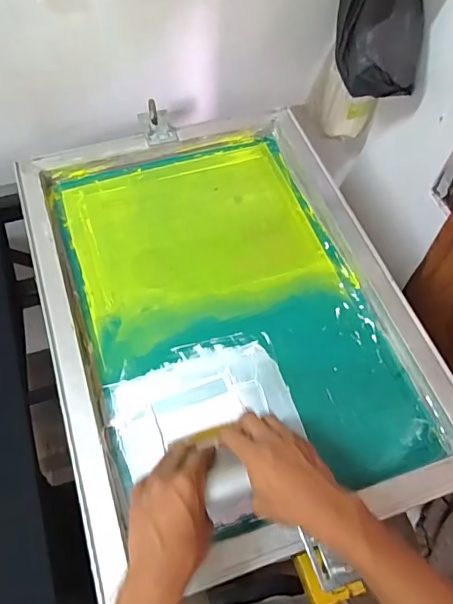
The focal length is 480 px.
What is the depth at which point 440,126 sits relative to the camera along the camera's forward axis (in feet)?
2.783

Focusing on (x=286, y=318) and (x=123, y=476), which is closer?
(x=123, y=476)

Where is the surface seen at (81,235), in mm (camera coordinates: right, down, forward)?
(-219, -98, 734)

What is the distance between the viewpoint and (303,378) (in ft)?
2.017

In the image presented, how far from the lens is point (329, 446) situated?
57.3 centimetres

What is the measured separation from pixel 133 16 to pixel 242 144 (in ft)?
0.850

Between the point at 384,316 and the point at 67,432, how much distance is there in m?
0.434

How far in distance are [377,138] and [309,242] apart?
44.8 cm

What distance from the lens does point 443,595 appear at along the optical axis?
35.4 cm

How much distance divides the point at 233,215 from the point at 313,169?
156mm

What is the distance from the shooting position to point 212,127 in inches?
32.37

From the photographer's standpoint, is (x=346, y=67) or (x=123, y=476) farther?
(x=346, y=67)

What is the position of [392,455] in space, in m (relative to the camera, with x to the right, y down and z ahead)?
(0.200, 0.185, 0.565)

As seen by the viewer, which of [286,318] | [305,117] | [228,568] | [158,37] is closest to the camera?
[228,568]

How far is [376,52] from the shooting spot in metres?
0.790

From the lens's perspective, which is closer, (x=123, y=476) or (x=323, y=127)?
(x=123, y=476)

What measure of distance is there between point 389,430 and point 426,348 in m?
0.119

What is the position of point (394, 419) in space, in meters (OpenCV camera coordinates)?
(0.210, 0.148, 0.590)

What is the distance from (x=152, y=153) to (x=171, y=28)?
21.7 centimetres

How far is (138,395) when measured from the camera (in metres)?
0.598

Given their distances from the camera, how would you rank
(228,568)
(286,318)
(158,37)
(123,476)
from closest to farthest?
(228,568)
(123,476)
(286,318)
(158,37)

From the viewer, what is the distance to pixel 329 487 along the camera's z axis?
0.410 m

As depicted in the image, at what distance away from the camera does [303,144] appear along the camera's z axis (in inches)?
32.07
